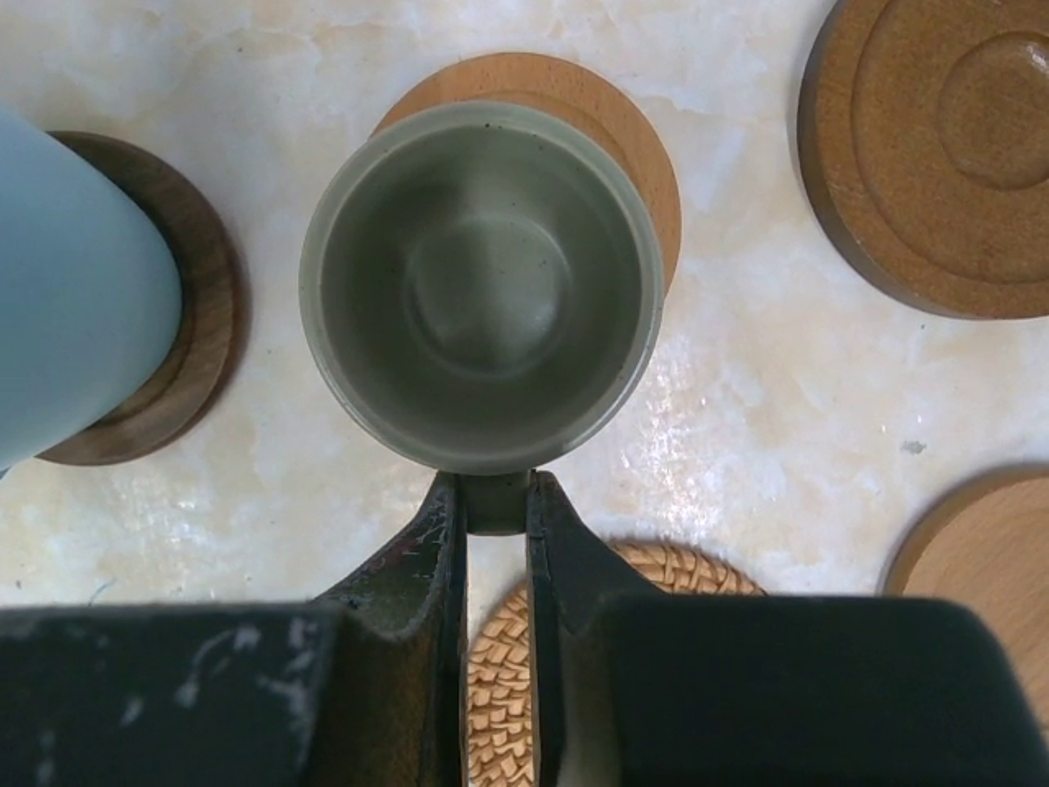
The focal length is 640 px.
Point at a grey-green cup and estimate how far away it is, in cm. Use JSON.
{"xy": [482, 271], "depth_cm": 13.6}
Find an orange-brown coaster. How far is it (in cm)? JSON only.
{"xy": [923, 113], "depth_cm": 16.8}
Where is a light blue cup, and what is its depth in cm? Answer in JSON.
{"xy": [89, 274], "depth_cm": 12.3}
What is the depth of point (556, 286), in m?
0.136
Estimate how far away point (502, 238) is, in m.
0.134
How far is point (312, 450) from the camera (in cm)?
18.4
